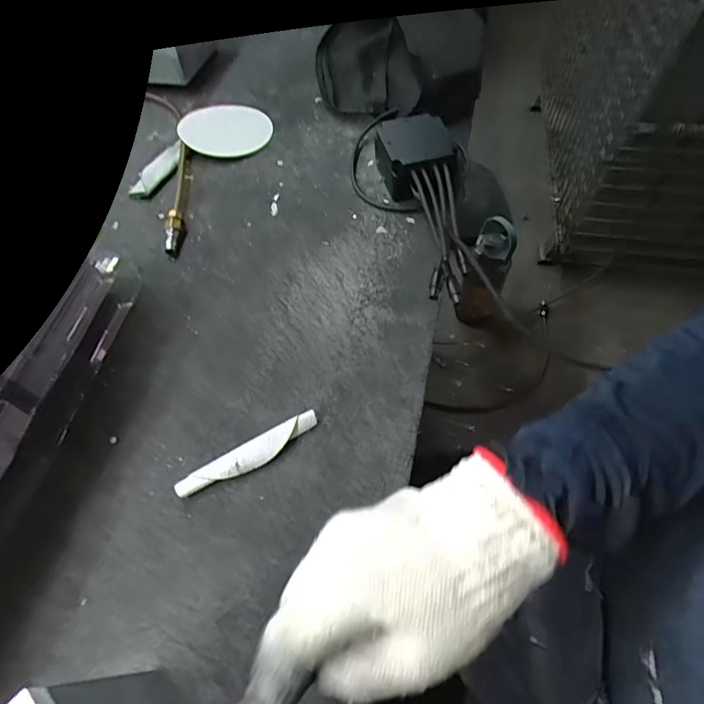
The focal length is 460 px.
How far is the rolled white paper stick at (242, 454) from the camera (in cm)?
36.3
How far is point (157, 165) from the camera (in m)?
0.543
